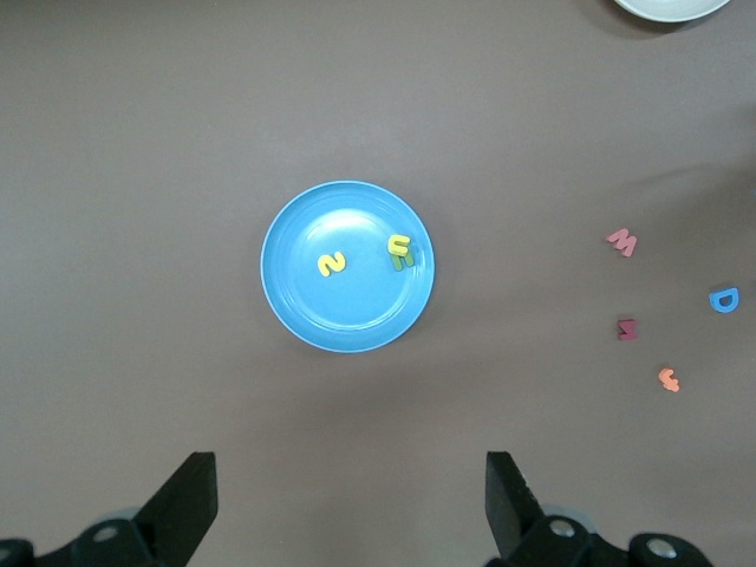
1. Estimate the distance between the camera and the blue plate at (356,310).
547 mm.
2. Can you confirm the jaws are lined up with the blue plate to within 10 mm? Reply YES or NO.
NO.
